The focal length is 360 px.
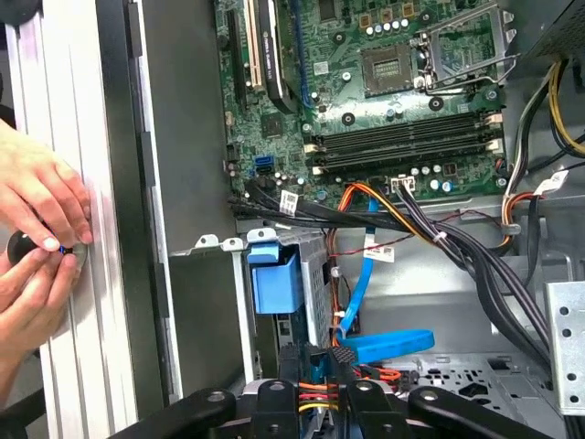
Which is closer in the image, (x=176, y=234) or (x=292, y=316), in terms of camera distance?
(x=292, y=316)

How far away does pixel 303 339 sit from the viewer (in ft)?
0.694

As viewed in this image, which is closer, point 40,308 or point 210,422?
point 210,422

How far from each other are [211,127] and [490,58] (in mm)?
233

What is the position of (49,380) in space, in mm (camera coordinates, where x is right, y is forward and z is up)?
(-300, 448, -195)

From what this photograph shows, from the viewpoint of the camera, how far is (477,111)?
0.290 metres

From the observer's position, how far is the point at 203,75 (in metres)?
0.316

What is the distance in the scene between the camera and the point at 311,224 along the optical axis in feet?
0.915

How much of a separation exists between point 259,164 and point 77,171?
23.9 centimetres

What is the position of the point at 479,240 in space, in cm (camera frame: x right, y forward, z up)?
(16.2, 31.0, -1.4)

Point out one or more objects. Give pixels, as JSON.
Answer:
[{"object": "flat blue disk wire", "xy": [388, 343]}]

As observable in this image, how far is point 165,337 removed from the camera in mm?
207

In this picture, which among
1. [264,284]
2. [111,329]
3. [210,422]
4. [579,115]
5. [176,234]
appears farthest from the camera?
[111,329]

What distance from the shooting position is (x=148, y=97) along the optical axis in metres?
0.209

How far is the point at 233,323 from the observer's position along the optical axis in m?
0.332

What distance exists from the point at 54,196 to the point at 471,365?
1.453 feet

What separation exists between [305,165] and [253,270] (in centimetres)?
16.0

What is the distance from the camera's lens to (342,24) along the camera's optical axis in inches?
12.85
